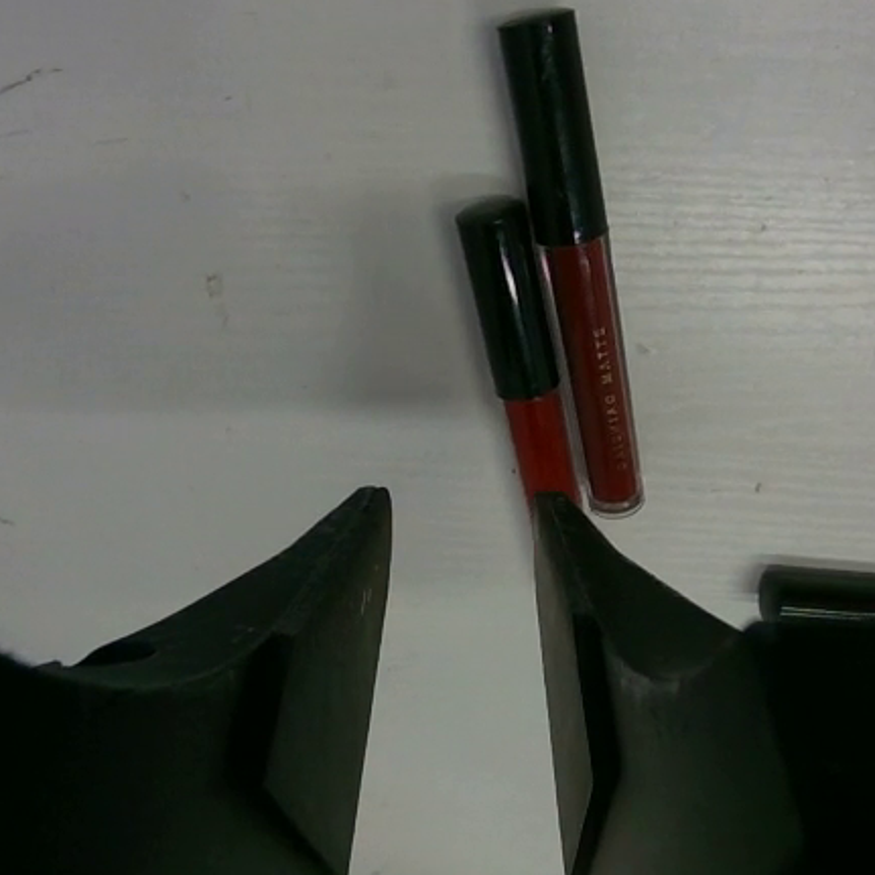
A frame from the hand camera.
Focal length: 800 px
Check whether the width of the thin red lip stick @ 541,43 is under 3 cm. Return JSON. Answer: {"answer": true}
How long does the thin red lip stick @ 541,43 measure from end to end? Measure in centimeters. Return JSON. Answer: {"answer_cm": 10.3}
